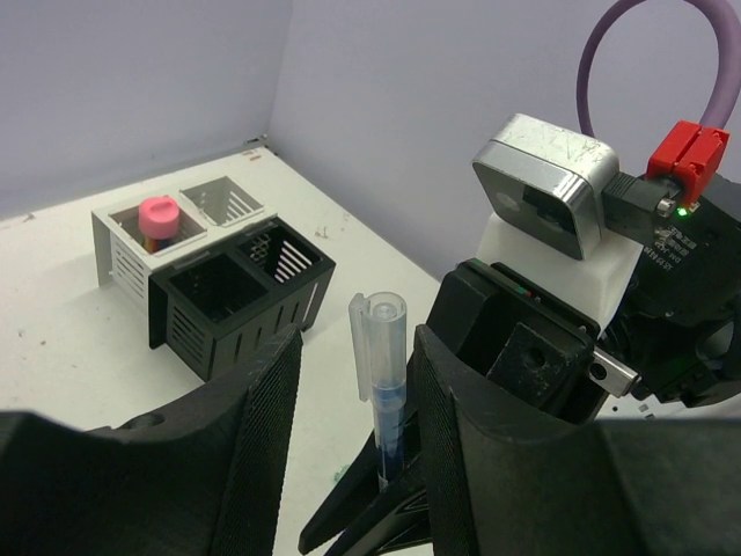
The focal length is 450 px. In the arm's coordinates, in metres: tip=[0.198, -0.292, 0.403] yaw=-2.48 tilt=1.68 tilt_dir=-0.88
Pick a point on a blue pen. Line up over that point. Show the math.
Blue pen: pixel (376, 315)
Spot straight below the gripper: below the image
Gap right in the image ≈ -0.003 m
Gap up in the image ≈ -0.013 m (measured in the arm's xy plane; from this camera angle, the point appears above the landing spot)
Image right, in the arm's axes = (cos(yaw), sin(yaw)) = (cos(-2.48), sin(-2.48)) = (-0.789, -0.614)
Image up, in the arm's axes = (-sin(yaw), cos(yaw)) = (0.614, -0.789)
Move = gap right × image right + gap up × image up = -0.003 × (-0.789, -0.614) + (-0.013) × (0.614, -0.789) = (-0.006, 0.012) m
Goal = tip + move = (0.198, -0.292) + (-0.006, 0.012) = (0.192, -0.280) m
Distance to move = √((-0.006)² + 0.012²) = 0.013 m
Lined up before moving (within 0.02 m)? 0.013 < 0.02, so yes
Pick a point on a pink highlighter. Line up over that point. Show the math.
Pink highlighter: pixel (158, 213)
Spot straight below the gripper: below the image
Gap right in the image ≈ -0.169 m
Gap up in the image ≈ 0.333 m
Image right, in the arm's axes = (cos(yaw), sin(yaw)) = (cos(-2.48), sin(-2.48)) = (-0.789, -0.614)
Image up, in the arm's axes = (-sin(yaw), cos(yaw)) = (0.614, -0.789)
Move = gap right × image right + gap up × image up = -0.169 × (-0.789, -0.614) + 0.333 × (0.614, -0.789) = (0.338, -0.159) m
Goal = tip + move = (0.198, -0.292) + (0.338, -0.159) = (0.536, -0.451) m
Distance to move = √(0.338² + (-0.159)²) = 0.374 m
Lined up before moving (within 0.02 m)? 0.374 ≥ 0.02, so no
